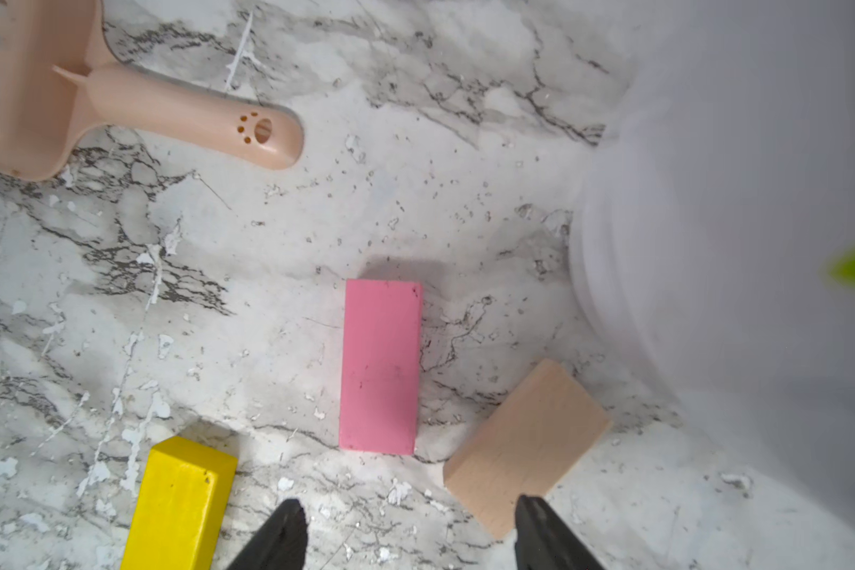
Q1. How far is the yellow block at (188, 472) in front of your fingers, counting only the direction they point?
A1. About 0.037 metres.

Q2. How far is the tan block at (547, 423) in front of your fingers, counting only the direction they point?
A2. About 0.039 metres.

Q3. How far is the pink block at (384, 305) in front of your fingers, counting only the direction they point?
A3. About 0.058 metres.

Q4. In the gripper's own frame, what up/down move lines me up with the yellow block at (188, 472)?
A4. Down by 0.025 metres.

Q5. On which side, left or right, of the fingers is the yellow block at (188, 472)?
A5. Left.

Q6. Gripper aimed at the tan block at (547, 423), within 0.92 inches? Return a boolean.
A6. False

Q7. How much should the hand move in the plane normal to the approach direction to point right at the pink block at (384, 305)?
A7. Left by 0.008 metres and up by 0.032 metres.

